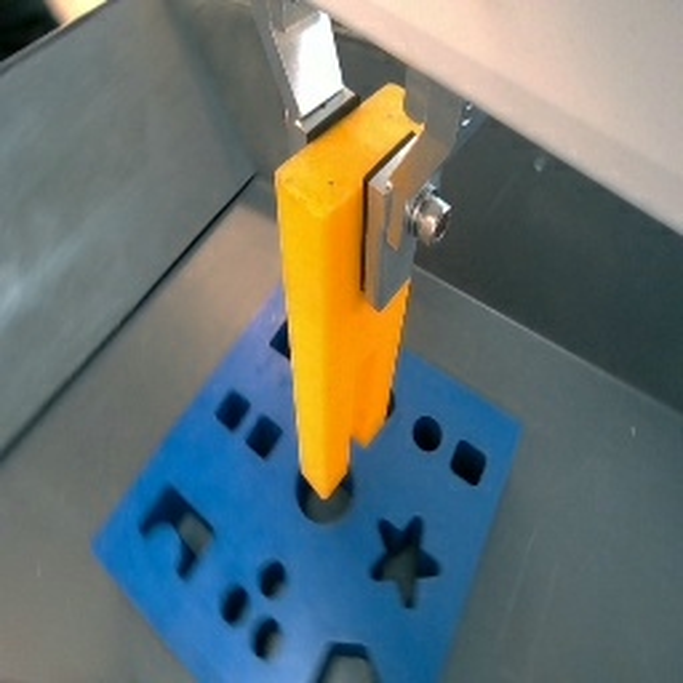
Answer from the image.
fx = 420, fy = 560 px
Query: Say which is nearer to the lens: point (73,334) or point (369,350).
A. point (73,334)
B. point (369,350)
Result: B. point (369,350)
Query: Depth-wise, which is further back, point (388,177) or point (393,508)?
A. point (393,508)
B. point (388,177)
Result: A. point (393,508)
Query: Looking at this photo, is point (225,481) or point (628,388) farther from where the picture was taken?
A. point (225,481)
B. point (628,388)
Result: B. point (628,388)
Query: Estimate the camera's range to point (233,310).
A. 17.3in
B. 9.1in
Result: A. 17.3in
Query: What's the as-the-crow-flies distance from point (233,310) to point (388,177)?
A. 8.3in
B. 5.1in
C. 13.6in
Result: C. 13.6in
